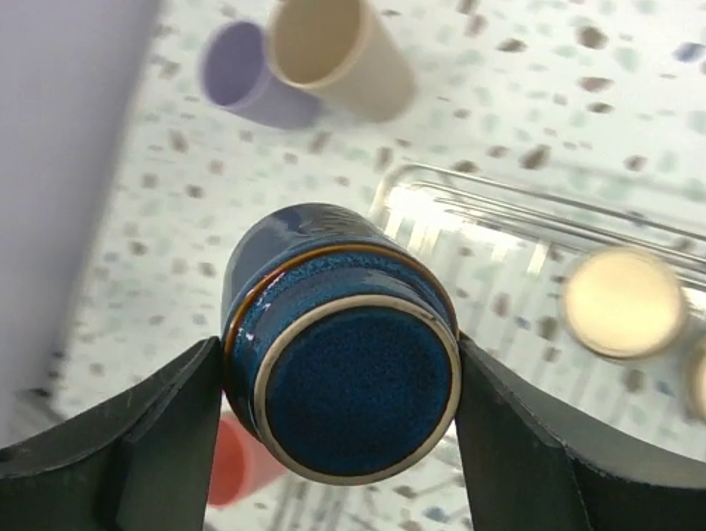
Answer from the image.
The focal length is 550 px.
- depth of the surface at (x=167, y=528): 4in.
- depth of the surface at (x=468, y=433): 5in.
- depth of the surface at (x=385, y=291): 5in.
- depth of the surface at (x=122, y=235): 27in.
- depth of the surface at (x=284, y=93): 19in.
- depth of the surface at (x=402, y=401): 5in.
